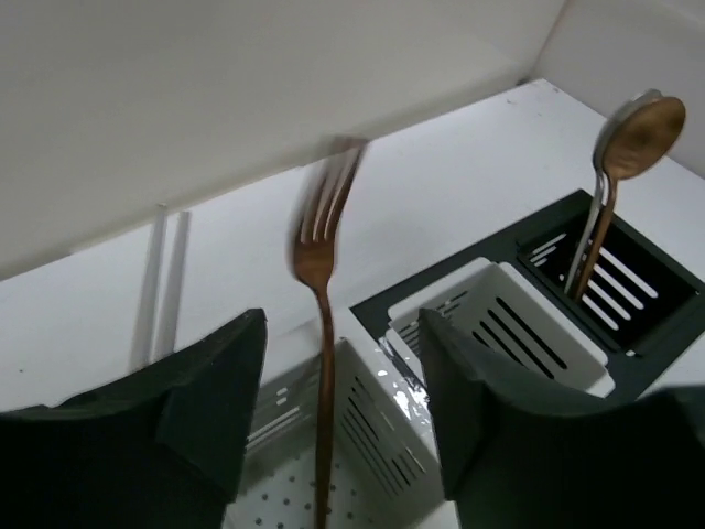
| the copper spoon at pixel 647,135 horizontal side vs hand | right |
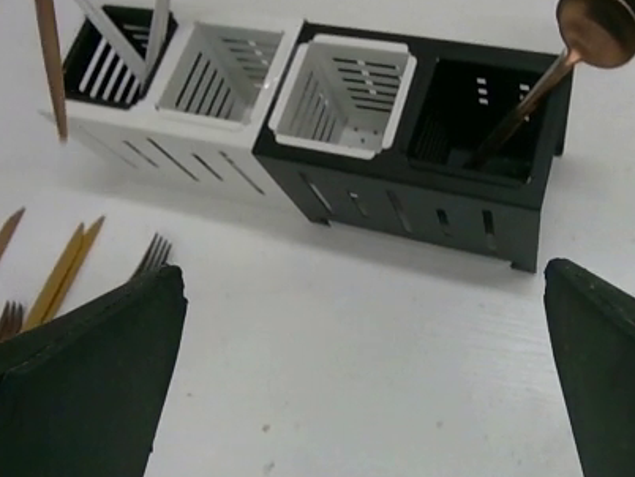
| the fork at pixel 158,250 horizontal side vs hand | left |
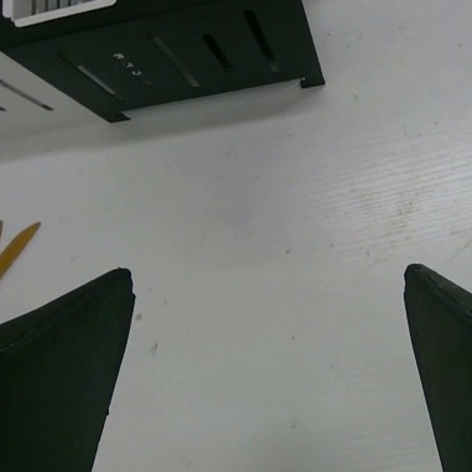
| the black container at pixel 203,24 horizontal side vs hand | left |
